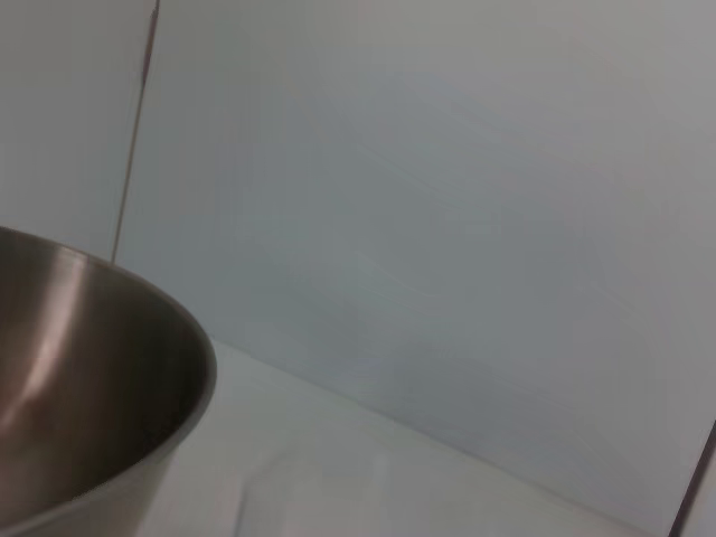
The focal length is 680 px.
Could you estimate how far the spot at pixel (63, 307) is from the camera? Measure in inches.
10.6 inches
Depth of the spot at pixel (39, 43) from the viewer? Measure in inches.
20.6 inches
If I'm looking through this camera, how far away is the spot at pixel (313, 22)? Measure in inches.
16.4 inches
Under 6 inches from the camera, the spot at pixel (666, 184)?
no
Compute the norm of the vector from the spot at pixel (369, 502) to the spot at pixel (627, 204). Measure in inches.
7.8 inches
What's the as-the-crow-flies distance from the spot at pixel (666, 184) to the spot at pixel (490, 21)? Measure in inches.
4.9 inches
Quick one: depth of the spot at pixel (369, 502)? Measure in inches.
13.1 inches
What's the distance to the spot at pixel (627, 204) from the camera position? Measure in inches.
13.7 inches
